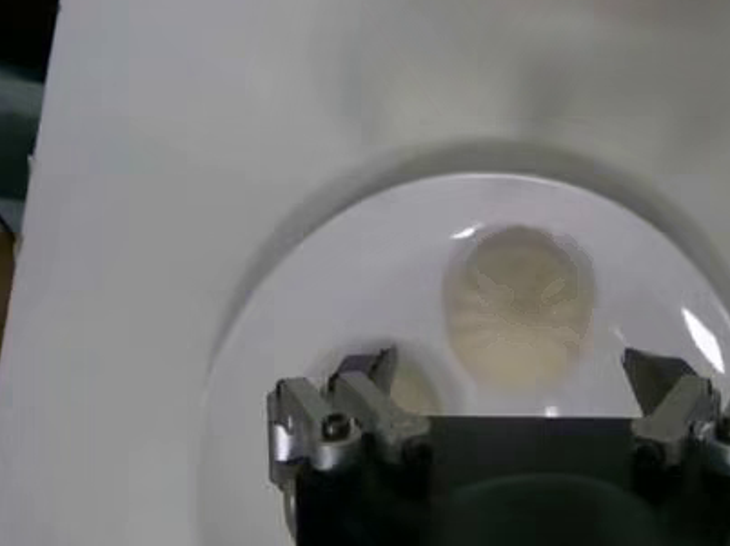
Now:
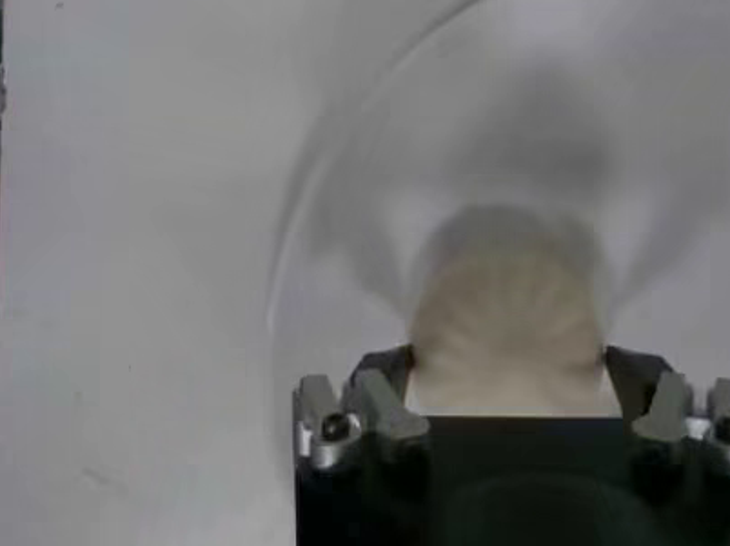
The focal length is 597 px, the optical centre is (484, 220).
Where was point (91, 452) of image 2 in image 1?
[46, 522]
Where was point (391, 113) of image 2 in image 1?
[295, 272]
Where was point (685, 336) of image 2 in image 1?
hidden
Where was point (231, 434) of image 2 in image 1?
[159, 509]
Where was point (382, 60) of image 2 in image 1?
[295, 228]
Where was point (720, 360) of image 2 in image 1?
hidden
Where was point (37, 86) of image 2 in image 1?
[39, 237]
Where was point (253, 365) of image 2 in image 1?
[181, 455]
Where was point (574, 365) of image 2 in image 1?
hidden
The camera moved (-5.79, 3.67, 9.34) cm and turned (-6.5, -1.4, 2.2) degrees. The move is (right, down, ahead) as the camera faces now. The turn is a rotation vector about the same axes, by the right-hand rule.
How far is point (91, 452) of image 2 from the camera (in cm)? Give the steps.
In image 1: (46, 522)
Lens distortion: small
Without the rotation = (46, 522) rotated by (6.5, 1.4, -2.2) degrees = (99, 452)
Parallax in x = 99 - 91 = 8 px, too small to triangulate
Depth: about 25.2 cm
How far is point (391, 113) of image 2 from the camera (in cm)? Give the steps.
In image 1: (295, 272)
Lens distortion: small
Without the rotation = (295, 272) rotated by (6.5, 1.4, -2.2) degrees = (312, 211)
Parallax in y = 211 - 113 = 98 px
Pixels from centre = 211 - 220 = -9 px
Depth = (focal length * move down - pixels from centre * move ahead) / parallax = (597 * 3.67 - (-9) * 9.34) / 98 = (2190.99 - (-84.06)) / 98 = 2275.05 / 98 = 23.2 cm
